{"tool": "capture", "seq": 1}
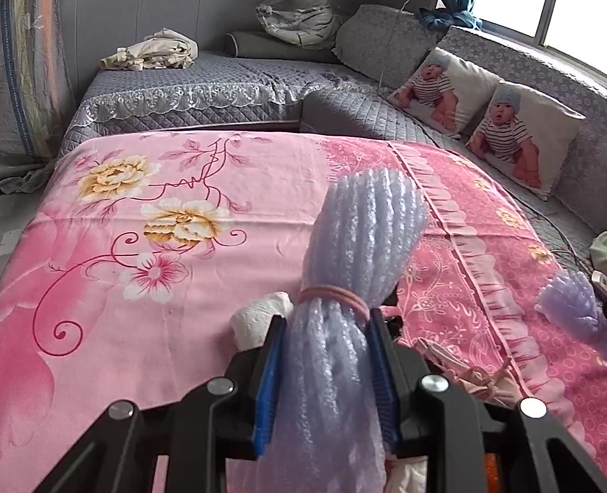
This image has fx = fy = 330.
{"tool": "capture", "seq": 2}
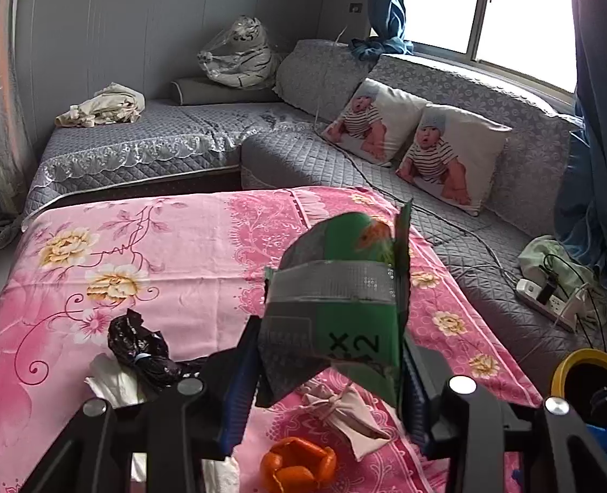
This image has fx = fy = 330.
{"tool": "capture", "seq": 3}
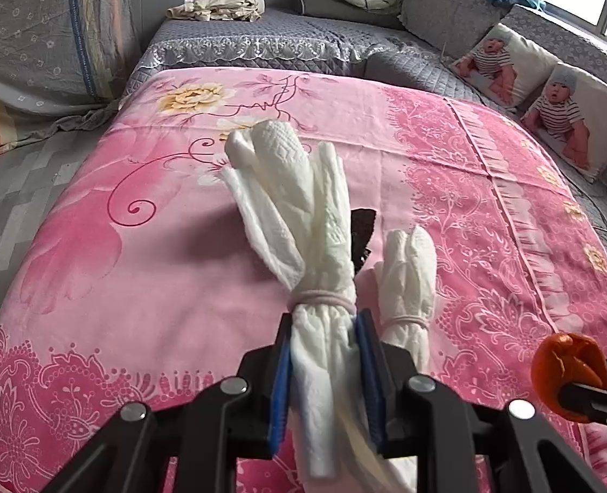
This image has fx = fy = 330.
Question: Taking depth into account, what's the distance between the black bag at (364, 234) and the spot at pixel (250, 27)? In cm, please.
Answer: roughly 140.3 cm

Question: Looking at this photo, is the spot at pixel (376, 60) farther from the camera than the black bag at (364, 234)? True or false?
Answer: true

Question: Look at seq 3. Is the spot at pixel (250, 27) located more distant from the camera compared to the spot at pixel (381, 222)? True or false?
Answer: true

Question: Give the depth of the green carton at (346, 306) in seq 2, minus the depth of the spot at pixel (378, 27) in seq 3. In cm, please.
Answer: -158.1 cm

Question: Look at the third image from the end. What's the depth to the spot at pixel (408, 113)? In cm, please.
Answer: roughly 126.4 cm

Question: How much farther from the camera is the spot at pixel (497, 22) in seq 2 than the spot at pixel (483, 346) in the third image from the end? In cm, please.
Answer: 105.0 cm

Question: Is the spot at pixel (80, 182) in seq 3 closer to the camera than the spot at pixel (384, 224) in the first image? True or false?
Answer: false

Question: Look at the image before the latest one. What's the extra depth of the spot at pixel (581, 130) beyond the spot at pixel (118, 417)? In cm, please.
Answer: roughly 77.7 cm

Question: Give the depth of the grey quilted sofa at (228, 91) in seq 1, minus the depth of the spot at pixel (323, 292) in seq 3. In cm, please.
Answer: 107.4 cm

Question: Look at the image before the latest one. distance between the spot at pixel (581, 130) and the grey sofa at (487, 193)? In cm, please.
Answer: roughly 47.7 cm

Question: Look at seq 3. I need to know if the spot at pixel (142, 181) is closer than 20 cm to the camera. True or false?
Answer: false

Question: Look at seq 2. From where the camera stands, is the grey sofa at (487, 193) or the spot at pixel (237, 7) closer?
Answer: the grey sofa at (487, 193)

